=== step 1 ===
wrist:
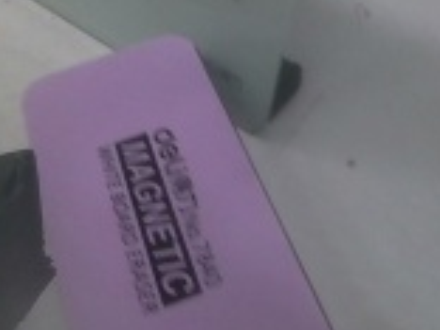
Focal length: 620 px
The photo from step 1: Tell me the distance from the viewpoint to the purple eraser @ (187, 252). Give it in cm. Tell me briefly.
Its depth is about 13.3 centimetres.
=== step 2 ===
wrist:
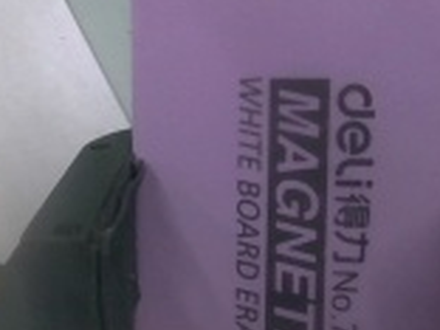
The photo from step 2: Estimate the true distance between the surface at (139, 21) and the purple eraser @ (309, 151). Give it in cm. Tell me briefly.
They're about 2.9 centimetres apart.
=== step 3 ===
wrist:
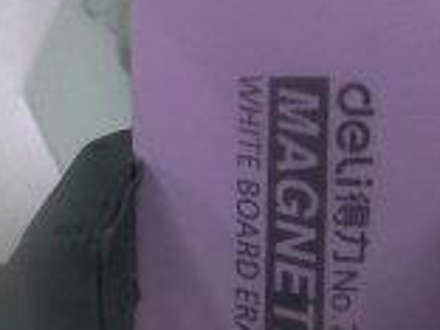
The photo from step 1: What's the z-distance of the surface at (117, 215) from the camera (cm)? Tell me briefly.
14.1 centimetres.
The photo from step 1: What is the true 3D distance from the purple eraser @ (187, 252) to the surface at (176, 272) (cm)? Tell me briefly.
Straight line: 0.5 centimetres.
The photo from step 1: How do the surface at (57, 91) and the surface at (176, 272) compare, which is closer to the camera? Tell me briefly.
The surface at (176, 272).
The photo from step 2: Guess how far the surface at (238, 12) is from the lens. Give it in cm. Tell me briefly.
Roughly 7.9 centimetres from the viewpoint.
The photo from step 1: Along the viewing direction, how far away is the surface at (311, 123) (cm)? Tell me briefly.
Estimated at 18.5 centimetres.
